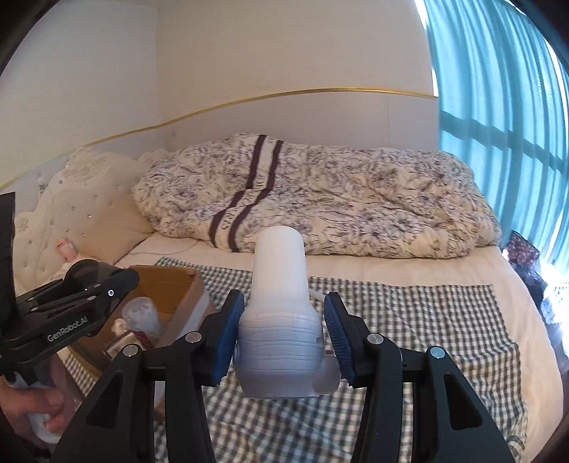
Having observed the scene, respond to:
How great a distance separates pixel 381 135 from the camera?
1107 mm

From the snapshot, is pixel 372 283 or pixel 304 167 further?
pixel 304 167

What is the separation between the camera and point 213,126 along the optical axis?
1392mm

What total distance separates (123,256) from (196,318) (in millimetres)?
695

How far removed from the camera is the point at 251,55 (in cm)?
107.6

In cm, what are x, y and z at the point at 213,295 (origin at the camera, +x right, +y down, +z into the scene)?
(-18.8, 14.9, 55.3)

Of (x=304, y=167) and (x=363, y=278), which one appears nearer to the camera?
(x=363, y=278)

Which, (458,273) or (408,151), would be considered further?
(408,151)

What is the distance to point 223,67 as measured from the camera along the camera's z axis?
3.804 feet

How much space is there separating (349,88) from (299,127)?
39.8cm

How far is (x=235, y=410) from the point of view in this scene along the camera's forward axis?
0.279m

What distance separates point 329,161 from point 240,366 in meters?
0.963

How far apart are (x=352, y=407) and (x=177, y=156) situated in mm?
1245

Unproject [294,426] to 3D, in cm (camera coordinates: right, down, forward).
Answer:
(1.6, 28.0, 24.1)

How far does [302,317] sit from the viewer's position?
98mm

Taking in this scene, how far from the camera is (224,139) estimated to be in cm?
106.6

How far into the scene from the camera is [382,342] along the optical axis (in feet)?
0.236

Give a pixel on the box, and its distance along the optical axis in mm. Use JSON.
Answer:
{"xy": [178, 285], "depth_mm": 431}
